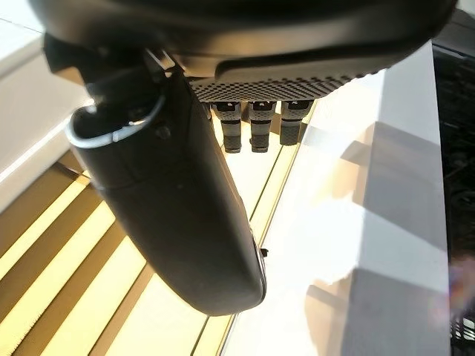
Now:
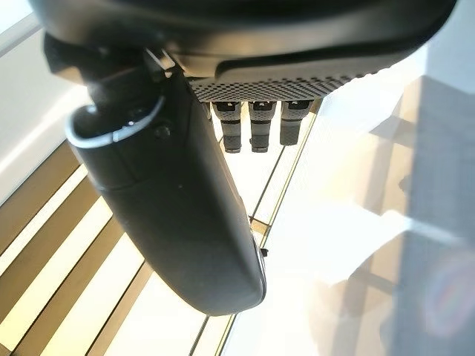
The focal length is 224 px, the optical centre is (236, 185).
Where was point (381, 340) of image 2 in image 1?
out of view
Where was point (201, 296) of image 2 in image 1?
on the gripper
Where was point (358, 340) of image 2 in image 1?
out of view
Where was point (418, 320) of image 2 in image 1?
out of view
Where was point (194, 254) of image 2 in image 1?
on the gripper
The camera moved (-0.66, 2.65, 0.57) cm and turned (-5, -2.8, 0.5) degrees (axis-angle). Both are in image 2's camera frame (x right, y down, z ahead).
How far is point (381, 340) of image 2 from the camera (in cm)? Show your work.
In image 1: out of view, so can't triangulate
Depth ≈ 10.3 cm
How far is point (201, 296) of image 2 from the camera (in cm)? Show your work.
In image 1: it moves with the camera, so can't triangulate
Depth ≈ 8.4 cm
